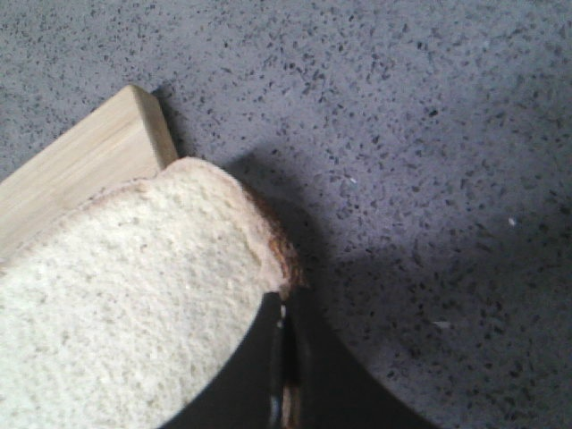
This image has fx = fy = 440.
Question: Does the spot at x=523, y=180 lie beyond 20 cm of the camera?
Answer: No.

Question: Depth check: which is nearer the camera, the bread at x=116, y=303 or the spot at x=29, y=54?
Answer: The bread at x=116, y=303.

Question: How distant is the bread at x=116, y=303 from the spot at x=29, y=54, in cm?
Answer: 19.1 cm.

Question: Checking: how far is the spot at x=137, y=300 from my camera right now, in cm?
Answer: 14.1 cm.

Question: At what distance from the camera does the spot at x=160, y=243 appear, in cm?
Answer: 14.1 cm.

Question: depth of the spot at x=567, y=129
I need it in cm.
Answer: 13.1 cm.

